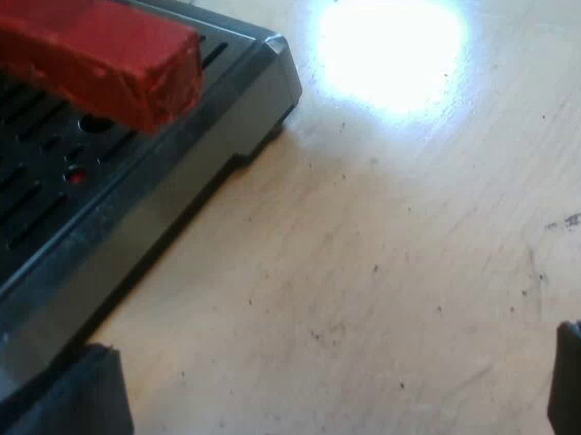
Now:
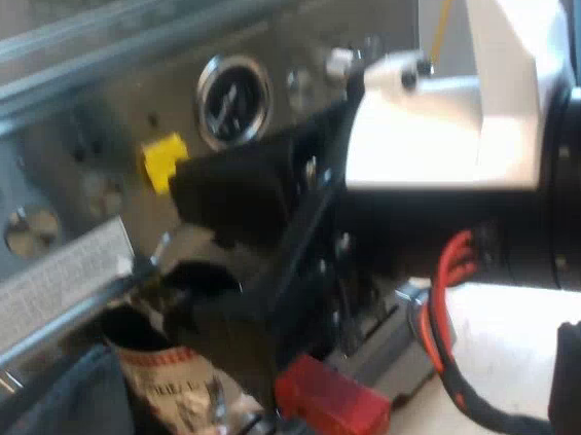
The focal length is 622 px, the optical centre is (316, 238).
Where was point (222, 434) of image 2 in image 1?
out of view
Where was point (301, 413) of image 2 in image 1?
[39, 70]
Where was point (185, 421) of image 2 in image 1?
out of view
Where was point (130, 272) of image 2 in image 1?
out of view
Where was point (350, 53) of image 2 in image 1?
out of view
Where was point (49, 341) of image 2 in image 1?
out of view
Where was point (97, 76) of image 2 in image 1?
out of view
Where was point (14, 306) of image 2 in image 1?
out of view
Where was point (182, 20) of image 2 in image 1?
out of view
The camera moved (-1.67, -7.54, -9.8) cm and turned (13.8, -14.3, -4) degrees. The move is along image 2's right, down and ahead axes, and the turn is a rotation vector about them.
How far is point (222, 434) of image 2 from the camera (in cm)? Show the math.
Match in image 1: out of view, so can't triangulate
Depth ~ 39.9 cm
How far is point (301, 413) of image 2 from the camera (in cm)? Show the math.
Match in image 1: (39, 70)
Lens distortion: small
Corrected for the turn = (39, 70) rotated by (-13.8, 14.3, 4) degrees = (222, 219)
Parallax in y = 219 - 413 = -194 px
Pixels from centre = 219 - 238 = -19 px
Depth = (focal length * move down - pixels from centre * move ahead) / parallax = (622 * (-7.54) - (-19) * (-9.8)) / (-194) = (-4689.88 - 186.2) / (-194) = -4876.08 / (-194) = 25.1 cm
